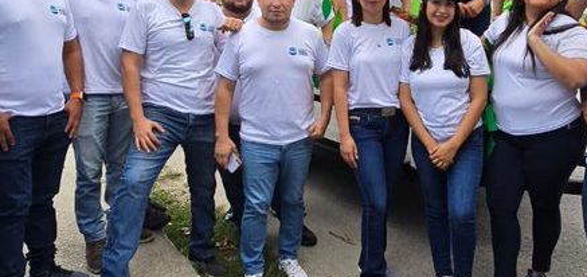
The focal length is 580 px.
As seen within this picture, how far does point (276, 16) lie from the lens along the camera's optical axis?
2785 mm

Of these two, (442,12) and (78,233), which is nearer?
(442,12)

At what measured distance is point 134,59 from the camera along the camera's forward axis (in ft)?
9.46

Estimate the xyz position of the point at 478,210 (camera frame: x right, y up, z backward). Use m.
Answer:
(1.28, -0.49, -3.94)

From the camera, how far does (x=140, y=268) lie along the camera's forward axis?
318 centimetres

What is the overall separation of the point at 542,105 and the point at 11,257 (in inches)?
94.3

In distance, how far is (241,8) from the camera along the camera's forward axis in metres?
3.10

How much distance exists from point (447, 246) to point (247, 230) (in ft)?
3.31

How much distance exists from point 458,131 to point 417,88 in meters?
0.28

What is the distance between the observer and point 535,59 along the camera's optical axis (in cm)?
244

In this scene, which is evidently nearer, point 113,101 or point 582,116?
point 582,116

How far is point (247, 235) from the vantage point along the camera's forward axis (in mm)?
3011

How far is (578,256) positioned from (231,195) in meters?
2.07

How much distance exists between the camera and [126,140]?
10.7 ft

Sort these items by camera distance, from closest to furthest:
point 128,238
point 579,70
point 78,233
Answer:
point 579,70, point 128,238, point 78,233

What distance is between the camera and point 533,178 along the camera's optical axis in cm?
257

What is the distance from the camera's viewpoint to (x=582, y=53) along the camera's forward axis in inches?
93.3

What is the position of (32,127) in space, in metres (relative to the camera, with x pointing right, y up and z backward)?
(-1.14, 0.06, -2.60)

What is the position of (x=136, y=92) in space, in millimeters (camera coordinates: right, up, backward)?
(-769, 234, -2878)

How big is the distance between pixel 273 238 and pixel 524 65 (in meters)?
1.96

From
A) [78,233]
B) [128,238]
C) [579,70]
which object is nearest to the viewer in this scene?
[579,70]

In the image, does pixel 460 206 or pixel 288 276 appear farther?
pixel 288 276

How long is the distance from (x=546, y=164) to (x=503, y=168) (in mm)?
186
